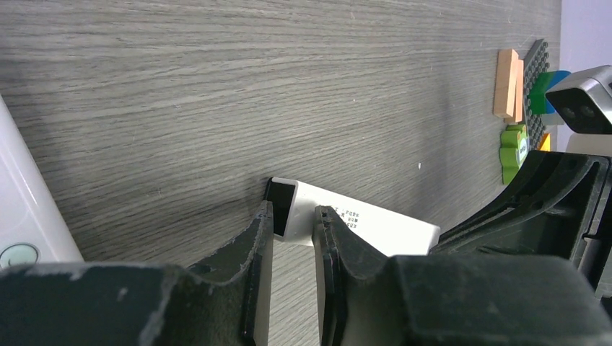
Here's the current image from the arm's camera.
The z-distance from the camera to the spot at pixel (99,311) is 3.1 cm.
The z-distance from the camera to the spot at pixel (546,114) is 45.2 cm.
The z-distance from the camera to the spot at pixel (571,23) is 56.4 cm.
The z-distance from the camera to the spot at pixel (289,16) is 16.4 cm.
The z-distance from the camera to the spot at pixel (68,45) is 10.5 cm.
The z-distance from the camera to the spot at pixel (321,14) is 17.9 cm.
